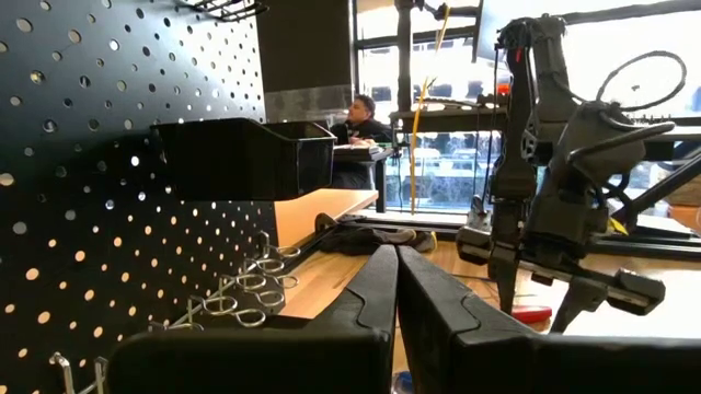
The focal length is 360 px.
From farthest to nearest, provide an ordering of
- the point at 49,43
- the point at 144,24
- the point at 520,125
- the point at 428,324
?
1. the point at 520,125
2. the point at 144,24
3. the point at 49,43
4. the point at 428,324

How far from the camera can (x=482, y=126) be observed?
1054 mm

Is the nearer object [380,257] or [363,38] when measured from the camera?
[380,257]

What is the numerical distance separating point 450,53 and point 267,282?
3229 millimetres

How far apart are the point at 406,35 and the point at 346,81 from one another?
97.68 inches

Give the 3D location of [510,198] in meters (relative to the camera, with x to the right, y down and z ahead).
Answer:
(0.308, -0.004, 0.692)

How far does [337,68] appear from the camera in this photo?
351.8 cm

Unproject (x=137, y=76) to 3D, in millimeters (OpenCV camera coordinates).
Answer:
(-152, -88, 247)

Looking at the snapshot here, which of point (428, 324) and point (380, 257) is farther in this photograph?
point (380, 257)

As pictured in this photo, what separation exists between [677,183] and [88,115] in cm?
83.3

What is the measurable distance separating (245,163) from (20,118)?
0.374ft

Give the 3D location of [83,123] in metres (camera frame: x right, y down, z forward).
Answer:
(-0.163, -0.047, 0.212)

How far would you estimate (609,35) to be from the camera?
10.219 ft

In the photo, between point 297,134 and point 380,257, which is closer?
point 380,257

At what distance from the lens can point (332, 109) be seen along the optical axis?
3.58m

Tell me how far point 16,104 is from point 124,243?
10.1cm

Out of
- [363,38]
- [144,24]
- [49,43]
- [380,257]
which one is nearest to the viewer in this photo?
[380,257]

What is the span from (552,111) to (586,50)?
354.5 centimetres

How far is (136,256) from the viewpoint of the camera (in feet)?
0.82

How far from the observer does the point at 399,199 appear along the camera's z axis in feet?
10.40

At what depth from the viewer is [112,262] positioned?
23.2 cm

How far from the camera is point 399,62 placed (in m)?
1.17

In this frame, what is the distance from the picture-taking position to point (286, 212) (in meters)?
1.07
